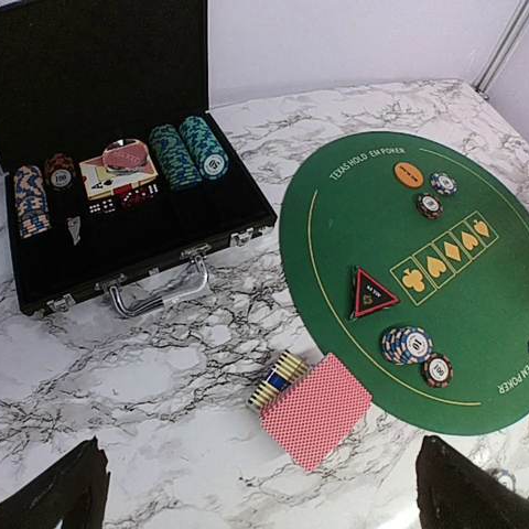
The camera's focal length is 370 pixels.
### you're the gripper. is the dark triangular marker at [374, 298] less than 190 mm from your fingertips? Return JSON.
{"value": false}

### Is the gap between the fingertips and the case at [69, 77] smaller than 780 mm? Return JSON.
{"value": true}

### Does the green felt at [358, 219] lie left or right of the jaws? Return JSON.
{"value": "right"}

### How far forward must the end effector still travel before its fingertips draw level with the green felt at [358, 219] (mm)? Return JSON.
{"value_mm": 393}

